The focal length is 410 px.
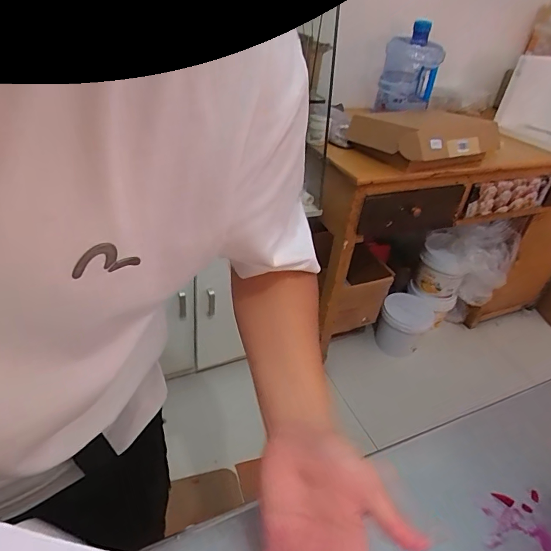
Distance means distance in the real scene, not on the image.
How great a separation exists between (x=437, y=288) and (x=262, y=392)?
1362 millimetres

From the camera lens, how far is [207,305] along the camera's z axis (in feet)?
4.11

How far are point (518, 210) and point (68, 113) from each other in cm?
144.7

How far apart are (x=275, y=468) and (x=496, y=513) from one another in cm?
27.2

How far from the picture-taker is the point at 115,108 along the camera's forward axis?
19.0 cm

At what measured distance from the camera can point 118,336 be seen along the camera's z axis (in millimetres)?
312

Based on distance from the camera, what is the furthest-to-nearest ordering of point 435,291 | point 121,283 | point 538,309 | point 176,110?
1. point 538,309
2. point 435,291
3. point 121,283
4. point 176,110

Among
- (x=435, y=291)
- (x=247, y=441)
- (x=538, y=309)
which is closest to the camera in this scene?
(x=247, y=441)

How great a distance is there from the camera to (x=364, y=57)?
1432 mm

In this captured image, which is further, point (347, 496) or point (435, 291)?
point (435, 291)

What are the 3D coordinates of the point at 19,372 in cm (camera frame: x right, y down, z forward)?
(-16.2, 6.2, 25.8)

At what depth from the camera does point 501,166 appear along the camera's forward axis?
1123mm

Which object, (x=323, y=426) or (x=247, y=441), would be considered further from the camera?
(x=247, y=441)

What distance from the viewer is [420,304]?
61.88 inches

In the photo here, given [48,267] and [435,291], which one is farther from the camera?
[435,291]

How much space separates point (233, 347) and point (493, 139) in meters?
0.99

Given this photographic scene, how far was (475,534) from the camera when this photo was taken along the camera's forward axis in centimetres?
40.0

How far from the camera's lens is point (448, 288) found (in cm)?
155.1

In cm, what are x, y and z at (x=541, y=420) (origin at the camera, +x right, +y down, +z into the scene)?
(35.8, 19.5, 54.7)

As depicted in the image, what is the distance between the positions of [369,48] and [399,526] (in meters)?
1.53

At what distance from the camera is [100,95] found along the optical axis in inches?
7.18

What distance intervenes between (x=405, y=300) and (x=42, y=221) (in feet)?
4.97

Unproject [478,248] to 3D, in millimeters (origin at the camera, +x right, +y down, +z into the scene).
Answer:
(717, -96, 1435)
